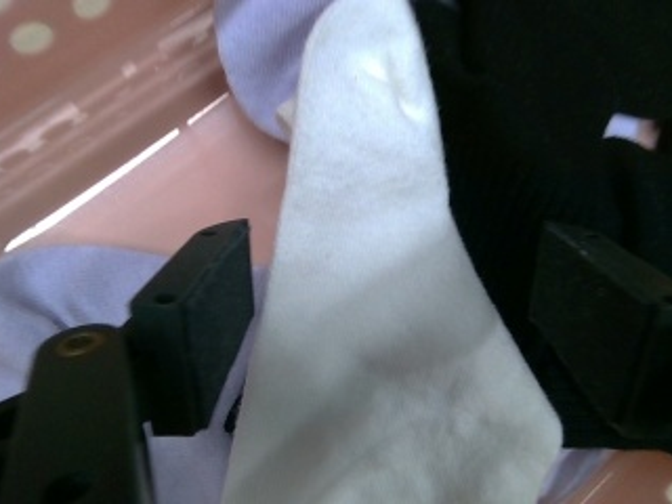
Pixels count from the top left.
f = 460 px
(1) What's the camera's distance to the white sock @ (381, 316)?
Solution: Approximately 0.106 m
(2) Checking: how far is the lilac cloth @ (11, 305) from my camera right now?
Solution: Approximately 0.111 m
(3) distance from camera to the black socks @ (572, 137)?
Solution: Approximately 0.114 m
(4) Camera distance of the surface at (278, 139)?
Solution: Approximately 0.129 m
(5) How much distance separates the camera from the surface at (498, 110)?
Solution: Approximately 0.106 m
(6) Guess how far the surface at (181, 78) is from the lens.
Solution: Approximately 0.125 m
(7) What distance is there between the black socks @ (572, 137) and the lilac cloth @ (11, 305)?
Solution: Approximately 0.143 m
